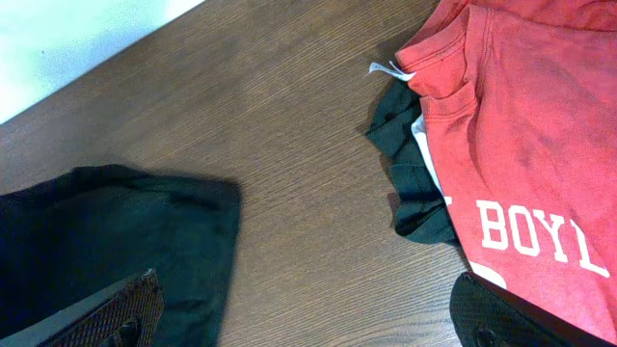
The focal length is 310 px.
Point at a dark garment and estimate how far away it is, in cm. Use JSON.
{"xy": [422, 225], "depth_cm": 28.6}
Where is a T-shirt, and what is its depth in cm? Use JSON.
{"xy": [513, 81], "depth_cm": 26.9}
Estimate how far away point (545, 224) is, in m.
0.254
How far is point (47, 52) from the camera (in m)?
0.335
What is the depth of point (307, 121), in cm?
32.7
